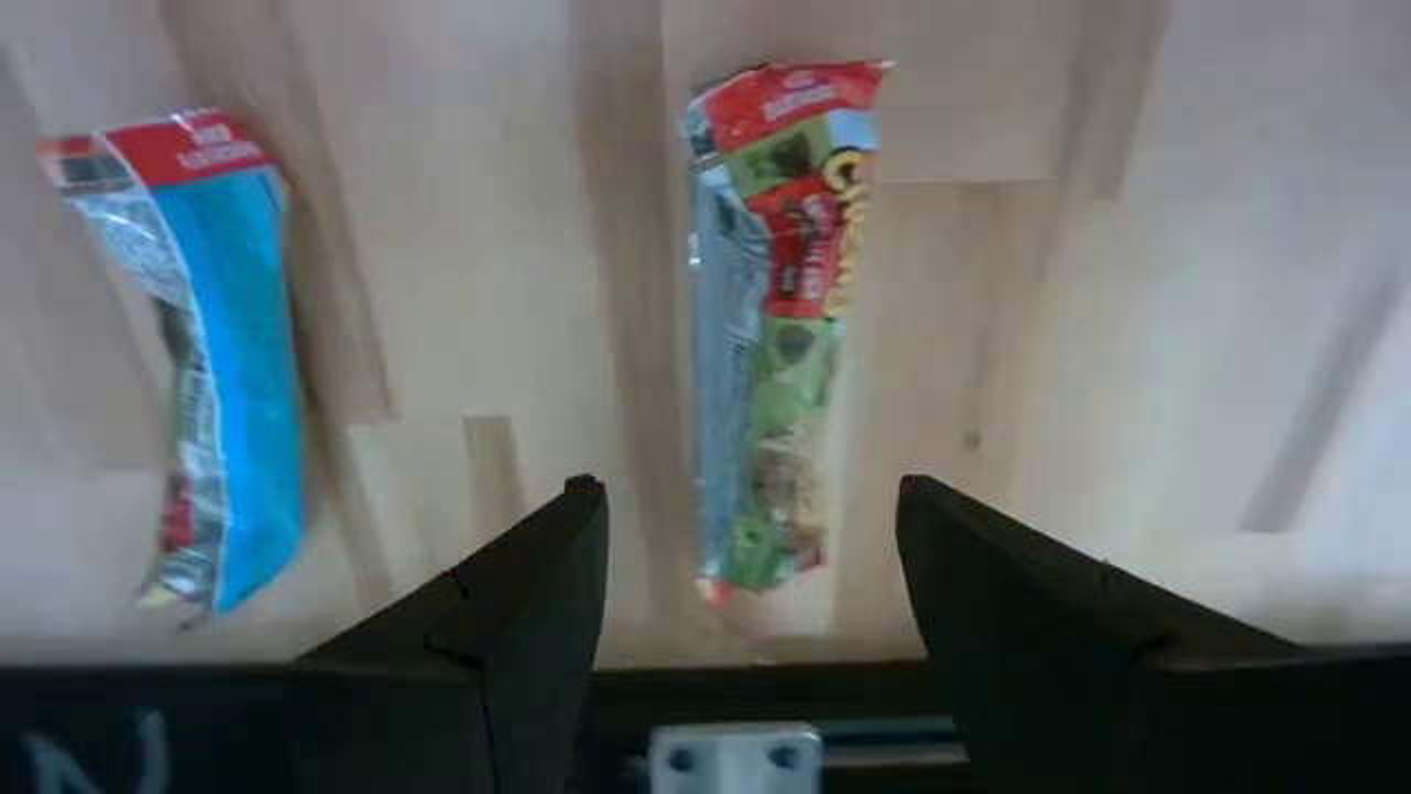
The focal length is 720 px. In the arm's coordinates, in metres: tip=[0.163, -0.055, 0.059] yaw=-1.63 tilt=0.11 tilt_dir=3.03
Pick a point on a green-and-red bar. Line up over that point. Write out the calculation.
Green-and-red bar: at (770, 331)
Going straight down, the gripper lands at: (755, 384)
Offset right in the picture ≈ 0.002 m
Offset up in the picture ≈ 0.011 m
Picture right, in the arm's axes = (cos(yaw), sin(yaw)) = (cos(-1.63), sin(-1.63)) = (-0.059, -0.998)
Picture up, in the arm's axes = (-sin(yaw), cos(yaw)) = (0.998, -0.059)
Move = offset right · picture right + offset up · picture up = 0.002 · (-0.059, -0.998) + 0.011 · (0.998, -0.059) = (0.011, -0.003) m
New position = tip + move = (0.163, -0.055) + (0.011, -0.003) = (0.174, -0.058) m
Distance to move = √(0.011² + (-0.003)²) = 0.011 m
Lined up before moving (within 0.02 m)? 0.011 < 0.02, so yes
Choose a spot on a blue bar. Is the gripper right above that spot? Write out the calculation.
Blue bar: at (210, 351)
Going straight down, the gripper lands at: (755, 384)
Offset right in the picture ≈ -0.109 m
Offset up in the picture ≈ 0.009 m
Picture right, in the arm's axes = (cos(yaw), sin(yaw)) = (cos(-1.63), sin(-1.63)) = (-0.059, -0.998)
Picture up, in the arm's axes = (-sin(yaw), cos(yaw)) = (0.998, -0.059)
Move = offset right · picture right + offset up · picture up = -0.109 · (-0.059, -0.998) + 0.009 · (0.998, -0.059) = (0.015, 0.108) m
New position = tip + move = (0.163, -0.055) + (0.015, 0.108) = (0.178, 0.053) m
Distance to move = √(0.015² + 0.108²) = 0.109 m
Lined up (within 0.02 m)? 0.109 ≥ 0.02, so no
